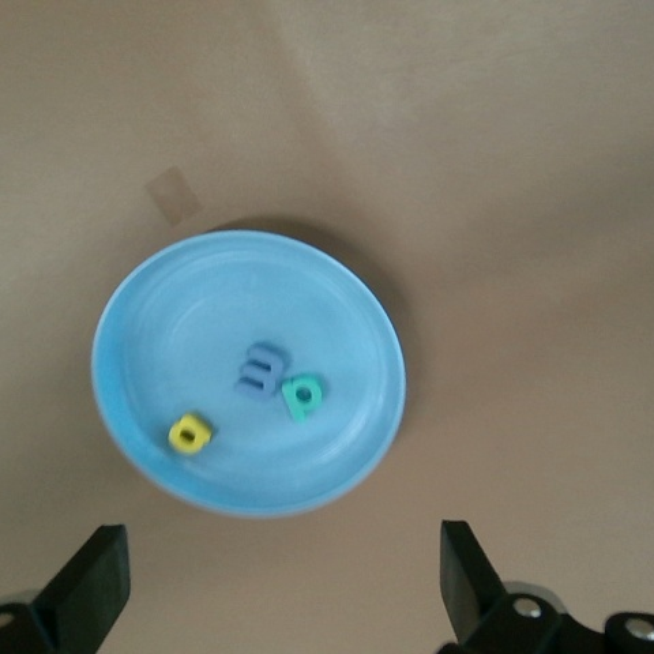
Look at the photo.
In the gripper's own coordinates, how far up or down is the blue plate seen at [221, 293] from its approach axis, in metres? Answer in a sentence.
The up/down move of the end effector in its own frame that lines it up with the blue plate seen at [221, 293] is 0.072 m up.
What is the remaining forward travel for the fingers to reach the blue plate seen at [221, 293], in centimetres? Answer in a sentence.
Only counting the approach direction, the blue plate seen at [221, 293] is forward of the fingertip plane by 17.5 cm.
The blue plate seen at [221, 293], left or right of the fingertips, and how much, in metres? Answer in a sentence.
The horizontal offset in the image from the tool tip to the blue plate seen at [221, 293] is 0.052 m left.
